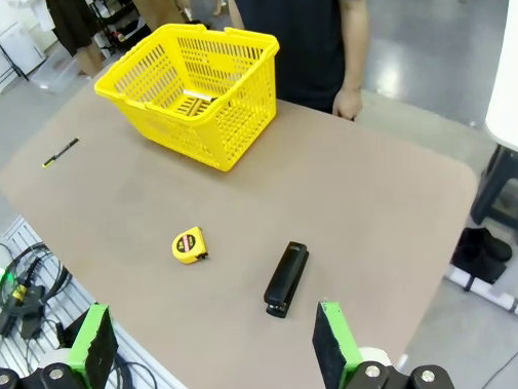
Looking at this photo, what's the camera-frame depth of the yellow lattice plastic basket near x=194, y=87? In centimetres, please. 94.7 cm
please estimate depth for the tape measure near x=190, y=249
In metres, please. 0.657 m
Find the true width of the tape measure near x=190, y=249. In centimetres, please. 6.0 cm
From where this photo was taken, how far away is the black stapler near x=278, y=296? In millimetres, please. 536 mm
